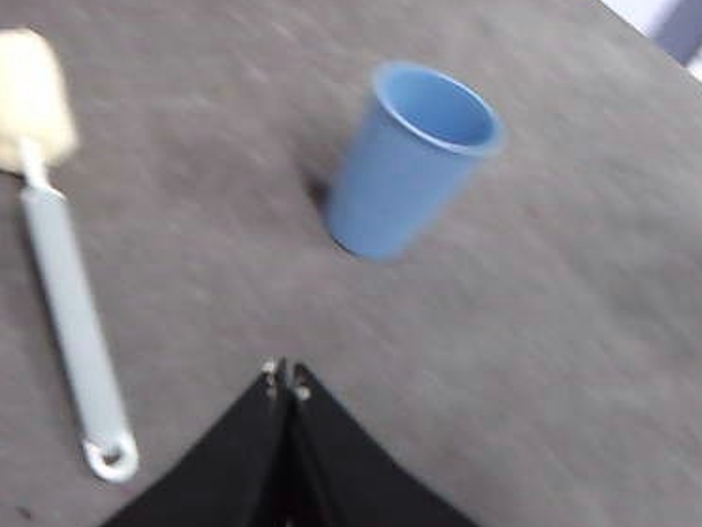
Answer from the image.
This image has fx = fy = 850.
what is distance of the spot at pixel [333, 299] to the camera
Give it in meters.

0.517 meters

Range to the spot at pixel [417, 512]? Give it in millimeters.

89 millimeters

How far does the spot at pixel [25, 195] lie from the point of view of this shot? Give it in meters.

0.442 meters

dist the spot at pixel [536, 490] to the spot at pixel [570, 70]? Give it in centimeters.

57.1 centimeters

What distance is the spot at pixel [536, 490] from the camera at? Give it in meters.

0.478 meters

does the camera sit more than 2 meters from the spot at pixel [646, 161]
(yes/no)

no

